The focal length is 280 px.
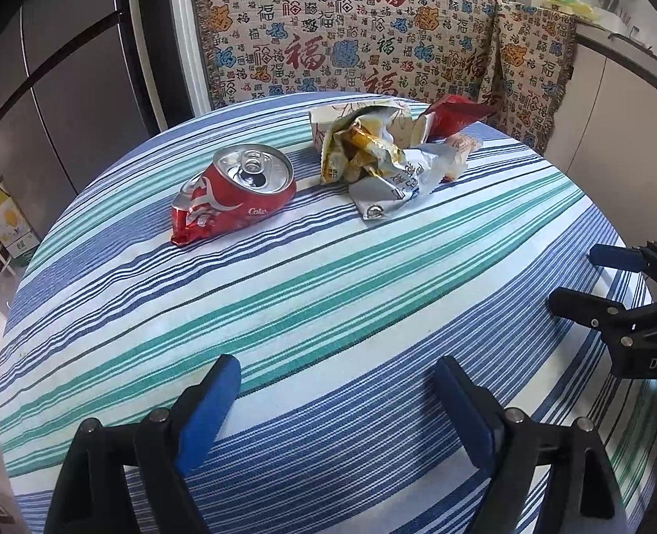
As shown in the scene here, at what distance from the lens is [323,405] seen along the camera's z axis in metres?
0.104

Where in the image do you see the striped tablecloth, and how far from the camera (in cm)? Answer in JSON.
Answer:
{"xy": [341, 293], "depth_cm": 14.0}

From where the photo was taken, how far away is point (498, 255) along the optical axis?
0.157 meters

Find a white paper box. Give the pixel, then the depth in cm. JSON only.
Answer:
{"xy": [322, 121], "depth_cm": 19.1}

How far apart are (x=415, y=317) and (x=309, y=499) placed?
0.322ft

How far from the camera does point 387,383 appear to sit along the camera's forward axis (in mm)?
110

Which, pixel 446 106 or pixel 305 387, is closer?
pixel 305 387

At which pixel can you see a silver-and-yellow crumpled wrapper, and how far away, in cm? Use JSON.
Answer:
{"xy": [377, 167], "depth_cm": 16.6}

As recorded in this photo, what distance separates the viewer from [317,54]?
2.061 ft

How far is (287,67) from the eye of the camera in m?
0.648

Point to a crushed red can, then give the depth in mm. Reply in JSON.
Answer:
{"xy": [233, 196], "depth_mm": 142}

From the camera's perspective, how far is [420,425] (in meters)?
0.096

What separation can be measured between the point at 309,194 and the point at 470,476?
198 millimetres

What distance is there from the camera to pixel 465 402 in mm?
78

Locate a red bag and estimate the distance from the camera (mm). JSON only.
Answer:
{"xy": [458, 113], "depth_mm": 171}

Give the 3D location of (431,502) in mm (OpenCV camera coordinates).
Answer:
(41, 95, 74)

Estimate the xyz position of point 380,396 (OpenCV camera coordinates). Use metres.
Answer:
(0.022, 0.055, 0.106)

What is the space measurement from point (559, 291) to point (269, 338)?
0.552ft

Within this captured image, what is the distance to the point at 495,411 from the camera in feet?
0.220

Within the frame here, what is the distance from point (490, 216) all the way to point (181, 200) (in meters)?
0.222

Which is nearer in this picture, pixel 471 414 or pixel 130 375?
pixel 471 414

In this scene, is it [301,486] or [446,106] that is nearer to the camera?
[301,486]
